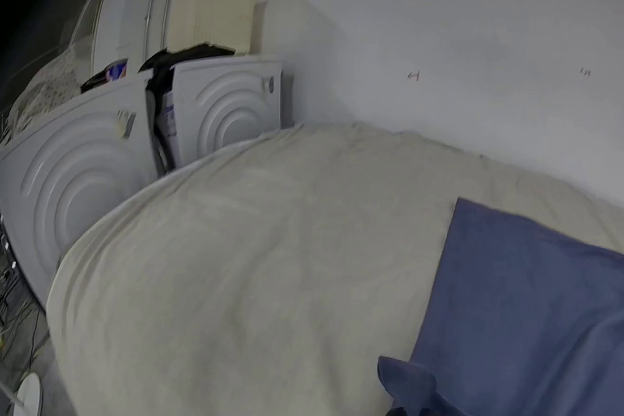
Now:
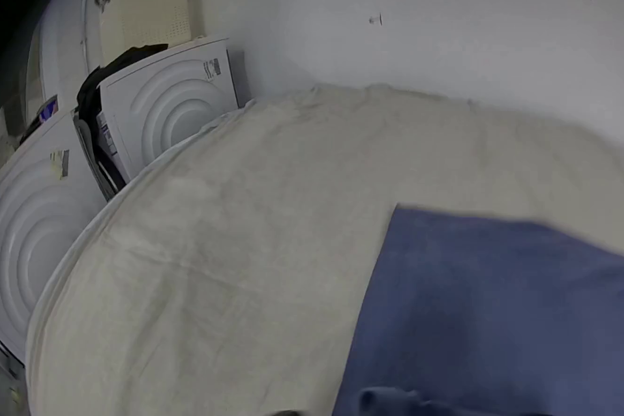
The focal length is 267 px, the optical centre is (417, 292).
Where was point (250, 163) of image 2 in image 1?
[326, 172]
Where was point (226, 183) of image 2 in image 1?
[310, 181]
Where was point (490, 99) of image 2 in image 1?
[498, 155]
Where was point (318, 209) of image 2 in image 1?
[394, 209]
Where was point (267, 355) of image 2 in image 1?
[376, 275]
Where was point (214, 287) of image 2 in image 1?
[325, 238]
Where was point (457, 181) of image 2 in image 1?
[480, 208]
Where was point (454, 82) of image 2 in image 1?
[471, 138]
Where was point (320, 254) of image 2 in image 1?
[402, 233]
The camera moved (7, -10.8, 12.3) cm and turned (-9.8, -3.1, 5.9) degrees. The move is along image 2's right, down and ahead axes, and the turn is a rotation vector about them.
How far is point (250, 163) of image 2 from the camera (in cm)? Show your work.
In image 1: (326, 172)
Lens distortion: too large to triangulate
Estimated depth: about 33.2 cm
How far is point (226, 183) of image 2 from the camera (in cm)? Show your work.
In image 1: (310, 181)
Lens distortion: too large to triangulate
Estimated depth: about 29.6 cm
